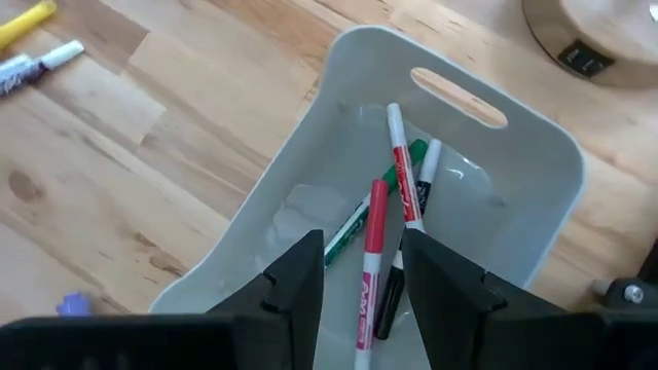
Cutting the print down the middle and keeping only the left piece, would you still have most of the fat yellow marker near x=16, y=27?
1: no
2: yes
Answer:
2: yes
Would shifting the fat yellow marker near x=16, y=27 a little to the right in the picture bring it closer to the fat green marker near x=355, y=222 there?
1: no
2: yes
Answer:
2: yes
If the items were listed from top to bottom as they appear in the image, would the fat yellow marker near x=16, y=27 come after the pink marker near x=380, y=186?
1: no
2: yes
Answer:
1: no
